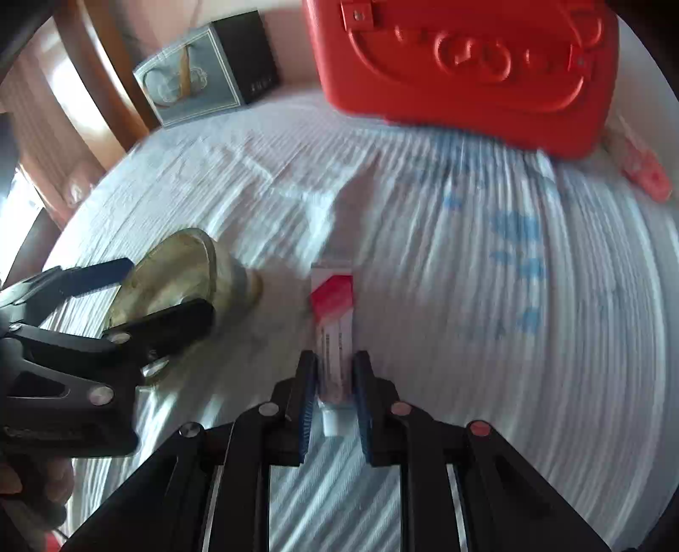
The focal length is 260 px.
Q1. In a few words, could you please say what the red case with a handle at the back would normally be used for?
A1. Storing and carrying things

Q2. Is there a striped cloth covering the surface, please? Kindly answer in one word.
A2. Yes

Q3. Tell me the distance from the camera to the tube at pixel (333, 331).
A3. From the lens, the tube at pixel (333, 331) is about 12.9 centimetres away.

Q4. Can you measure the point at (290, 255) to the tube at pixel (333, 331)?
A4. Between the point at (290, 255) and the tube at pixel (333, 331), the distance is 6.1 centimetres.

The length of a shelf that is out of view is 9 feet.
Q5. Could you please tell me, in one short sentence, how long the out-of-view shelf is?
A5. The shelf is 9 feet long.

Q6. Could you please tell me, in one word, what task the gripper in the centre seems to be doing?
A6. Grasping

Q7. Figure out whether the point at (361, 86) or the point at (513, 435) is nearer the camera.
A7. Between the point at (361, 86) and the point at (513, 435), the nearer to the camera turns out to be the point at (513, 435).

